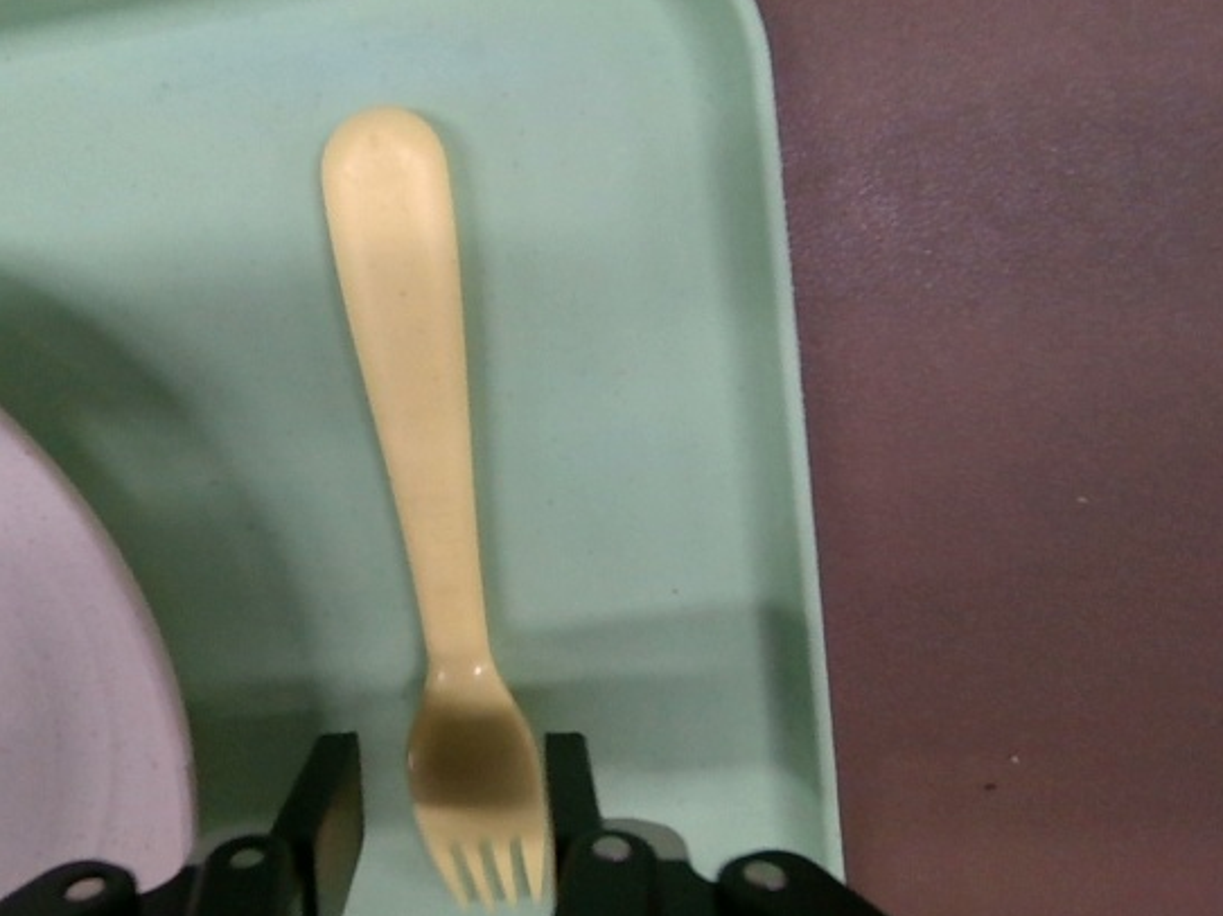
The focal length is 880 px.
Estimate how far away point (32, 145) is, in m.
0.152
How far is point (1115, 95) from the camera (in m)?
0.148
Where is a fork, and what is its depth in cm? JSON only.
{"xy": [425, 504], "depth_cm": 15.2}
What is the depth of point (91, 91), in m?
0.150
